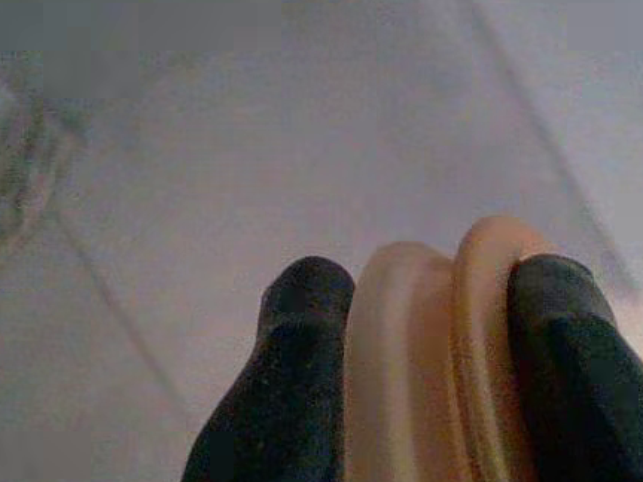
The spot at pixel (405, 412) or the spot at pixel (34, 107), farther from camera?
spot at pixel (34, 107)

What's the 3D distance the spot at pixel (383, 8) to the spot at pixel (18, 214)? (Unit: cm)
44.8

Checking: how far is the spot at pixel (435, 455) from my camera right now? (Unit: cm)
6.5

